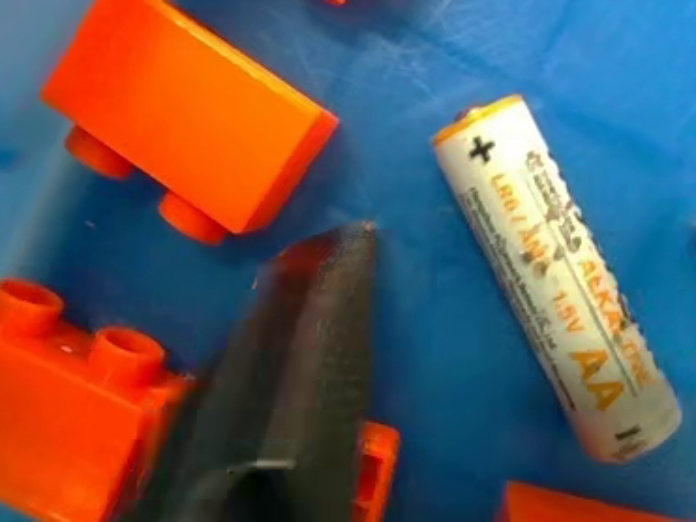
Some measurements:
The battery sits 0.10 m from the camera.
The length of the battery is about 0.05 m.
